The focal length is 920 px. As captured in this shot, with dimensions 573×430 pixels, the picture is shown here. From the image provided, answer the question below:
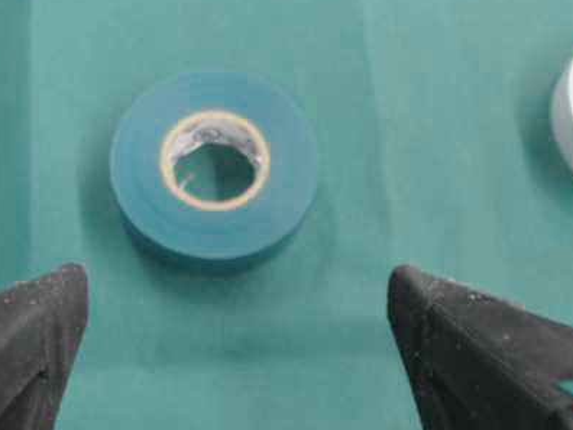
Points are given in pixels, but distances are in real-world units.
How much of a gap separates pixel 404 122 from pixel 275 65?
0.053 m

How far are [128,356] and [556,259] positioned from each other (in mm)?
154

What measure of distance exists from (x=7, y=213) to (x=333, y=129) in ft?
0.398

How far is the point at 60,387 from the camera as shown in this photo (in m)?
0.150

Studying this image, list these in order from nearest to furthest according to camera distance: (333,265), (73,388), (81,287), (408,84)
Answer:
(81,287)
(73,388)
(333,265)
(408,84)

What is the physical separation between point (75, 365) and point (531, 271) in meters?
0.161

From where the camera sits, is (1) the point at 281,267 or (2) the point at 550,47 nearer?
(1) the point at 281,267

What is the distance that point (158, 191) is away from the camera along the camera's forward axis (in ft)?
1.008

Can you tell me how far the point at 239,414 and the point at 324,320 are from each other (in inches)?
1.72

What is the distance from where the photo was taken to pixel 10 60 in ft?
1.112

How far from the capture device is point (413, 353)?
0.155 meters

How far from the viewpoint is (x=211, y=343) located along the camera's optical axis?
30.7 cm

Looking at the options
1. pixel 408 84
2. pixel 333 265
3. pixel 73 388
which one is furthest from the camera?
pixel 408 84

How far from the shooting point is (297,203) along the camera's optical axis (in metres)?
0.311

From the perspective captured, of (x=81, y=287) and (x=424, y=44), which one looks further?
(x=424, y=44)

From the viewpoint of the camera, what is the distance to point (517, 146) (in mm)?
349

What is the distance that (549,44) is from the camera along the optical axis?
367 millimetres

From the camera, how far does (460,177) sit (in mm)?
341

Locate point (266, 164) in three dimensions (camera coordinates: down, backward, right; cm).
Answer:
(-1.7, -31.5, -0.7)

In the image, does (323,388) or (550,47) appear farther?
(550,47)

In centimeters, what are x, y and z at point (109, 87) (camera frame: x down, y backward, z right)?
(-4.7, -33.9, -6.6)

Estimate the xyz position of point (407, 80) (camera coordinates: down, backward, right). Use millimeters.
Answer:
(-51, -354, 45)

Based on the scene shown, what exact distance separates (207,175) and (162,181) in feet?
0.082
